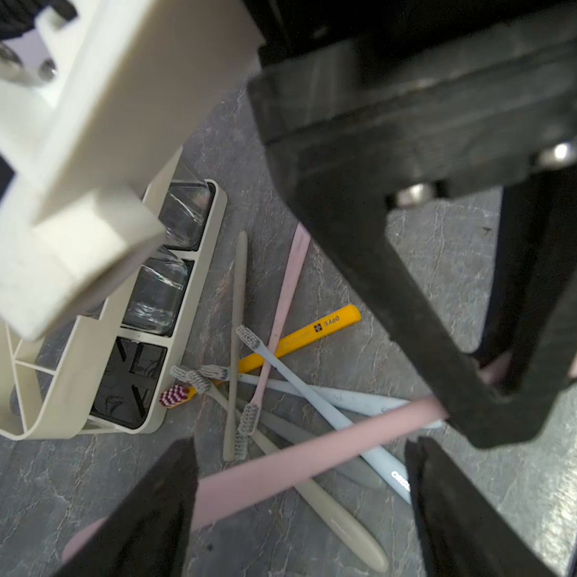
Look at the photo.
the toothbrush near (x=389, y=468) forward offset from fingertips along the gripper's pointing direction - 8.6 centimetres
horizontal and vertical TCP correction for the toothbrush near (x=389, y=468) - right 6.2 centimetres / down 13.0 centimetres
